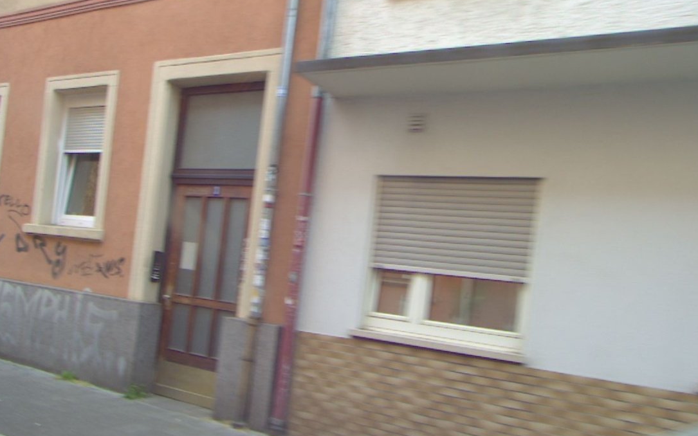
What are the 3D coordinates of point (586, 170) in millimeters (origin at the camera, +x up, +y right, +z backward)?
(338, 1816, -5029)

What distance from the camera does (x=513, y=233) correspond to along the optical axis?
526 cm

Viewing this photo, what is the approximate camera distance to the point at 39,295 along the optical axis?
780cm

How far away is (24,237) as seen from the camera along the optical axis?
830 centimetres

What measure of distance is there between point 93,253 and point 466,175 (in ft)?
15.4

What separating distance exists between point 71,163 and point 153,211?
217 centimetres

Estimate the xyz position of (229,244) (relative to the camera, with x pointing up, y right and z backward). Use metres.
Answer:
(-0.28, -1.30, -6.88)

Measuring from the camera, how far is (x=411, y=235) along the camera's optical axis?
225 inches

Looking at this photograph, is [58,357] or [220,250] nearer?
[220,250]

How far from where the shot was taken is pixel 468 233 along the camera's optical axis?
5425 millimetres

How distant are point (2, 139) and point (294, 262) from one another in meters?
5.39

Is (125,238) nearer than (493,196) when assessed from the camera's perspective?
No

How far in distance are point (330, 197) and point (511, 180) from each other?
169cm

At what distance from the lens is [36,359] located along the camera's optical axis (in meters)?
7.67

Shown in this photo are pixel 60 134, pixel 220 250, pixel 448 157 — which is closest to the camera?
pixel 448 157

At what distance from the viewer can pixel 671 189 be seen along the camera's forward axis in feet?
15.5

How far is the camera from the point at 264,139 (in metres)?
6.55

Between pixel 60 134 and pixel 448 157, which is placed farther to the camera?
pixel 60 134

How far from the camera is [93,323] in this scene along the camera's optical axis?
23.8 feet

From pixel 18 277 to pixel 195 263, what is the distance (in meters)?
2.90

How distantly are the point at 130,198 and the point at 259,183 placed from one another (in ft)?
6.29

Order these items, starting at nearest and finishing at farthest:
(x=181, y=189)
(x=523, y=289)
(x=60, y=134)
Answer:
(x=523, y=289) → (x=181, y=189) → (x=60, y=134)

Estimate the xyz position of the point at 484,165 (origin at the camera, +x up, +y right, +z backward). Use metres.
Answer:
(0.41, 1.11, -5.40)
